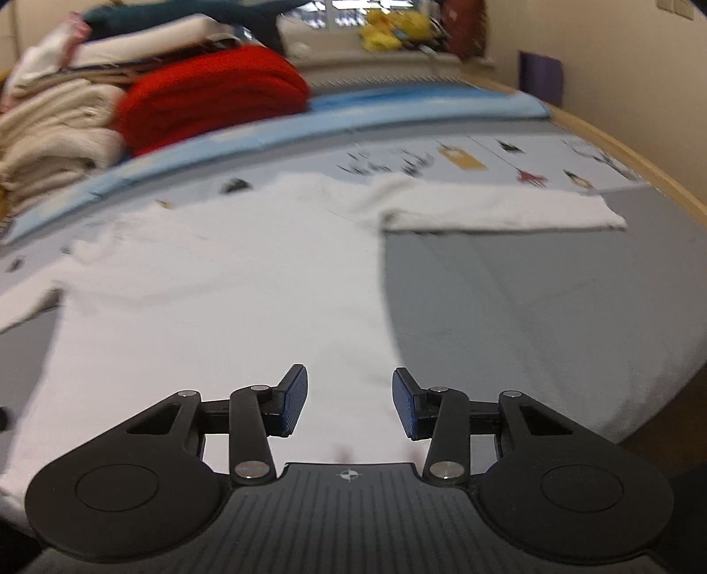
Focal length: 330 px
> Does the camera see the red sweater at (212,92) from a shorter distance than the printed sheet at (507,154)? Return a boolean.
false
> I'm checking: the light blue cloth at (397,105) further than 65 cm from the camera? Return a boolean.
true
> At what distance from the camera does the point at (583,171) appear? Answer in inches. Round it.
23
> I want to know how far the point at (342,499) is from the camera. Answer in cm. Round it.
5
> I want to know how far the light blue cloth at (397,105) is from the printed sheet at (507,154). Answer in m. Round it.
0.37
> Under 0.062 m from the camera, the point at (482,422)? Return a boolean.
false
